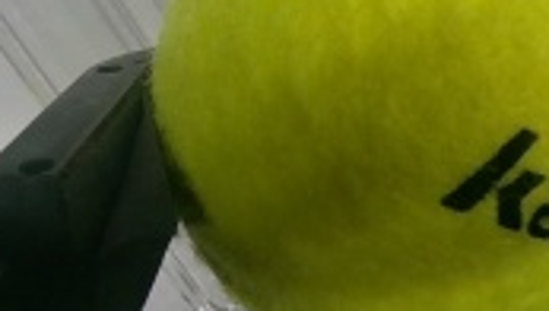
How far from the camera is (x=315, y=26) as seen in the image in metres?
0.061

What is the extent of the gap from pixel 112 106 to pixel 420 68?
4.5 cm

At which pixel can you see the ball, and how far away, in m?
(414, 93), 0.058 m

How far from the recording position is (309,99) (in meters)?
0.063

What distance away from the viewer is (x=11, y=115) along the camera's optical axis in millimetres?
209

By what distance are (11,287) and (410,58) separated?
5.0cm

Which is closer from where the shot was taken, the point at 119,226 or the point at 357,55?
the point at 357,55

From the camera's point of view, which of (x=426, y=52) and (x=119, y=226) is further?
(x=119, y=226)

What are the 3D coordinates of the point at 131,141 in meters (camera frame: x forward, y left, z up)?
(0.091, 0.018, 0.002)

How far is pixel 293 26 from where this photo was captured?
6.2cm

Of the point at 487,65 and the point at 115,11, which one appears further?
the point at 115,11

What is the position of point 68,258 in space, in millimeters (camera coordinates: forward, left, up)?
(77, 21, -11)

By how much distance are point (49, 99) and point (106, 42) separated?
2.3cm

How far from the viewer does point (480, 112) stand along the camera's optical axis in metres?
0.057

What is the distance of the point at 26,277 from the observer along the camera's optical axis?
0.078 meters

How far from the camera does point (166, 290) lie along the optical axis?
232mm

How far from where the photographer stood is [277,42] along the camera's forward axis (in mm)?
63
